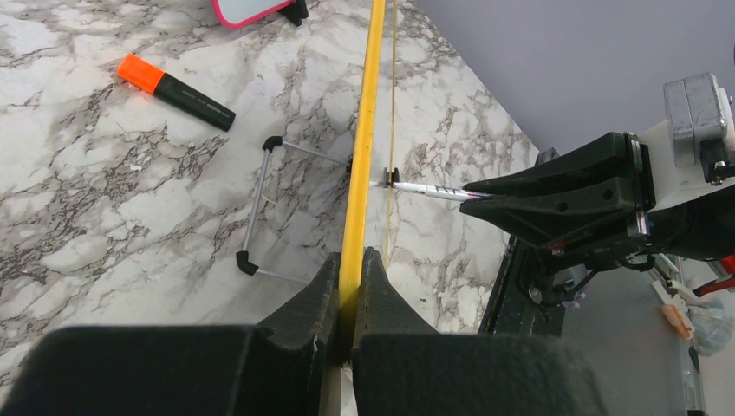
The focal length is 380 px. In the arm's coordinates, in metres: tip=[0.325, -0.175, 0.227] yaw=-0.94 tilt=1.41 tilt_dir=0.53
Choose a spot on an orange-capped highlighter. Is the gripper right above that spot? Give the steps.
Orange-capped highlighter: pixel (139, 73)
Going straight down, the gripper lands at: (221, 343)
Gap right in the picture ≈ -0.119 m
Gap up in the picture ≈ 0.221 m
Picture right, in the arm's axes = (cos(yaw), sin(yaw)) = (cos(-0.94), sin(-0.94)) = (0.590, -0.808)
Picture up, in the arm's axes = (-sin(yaw), cos(yaw)) = (0.808, 0.590)
Move = gap right · picture right + gap up · picture up = -0.119 · (0.590, -0.808) + 0.221 · (0.808, 0.590) = (0.108, 0.227) m
Target = tip + move = (0.325, -0.175) + (0.108, 0.227) = (0.433, 0.052) m
Distance to move = √(0.108² + 0.227²) = 0.251 m
Lined up (within 0.02 m)? 0.251 ≥ 0.02, so no
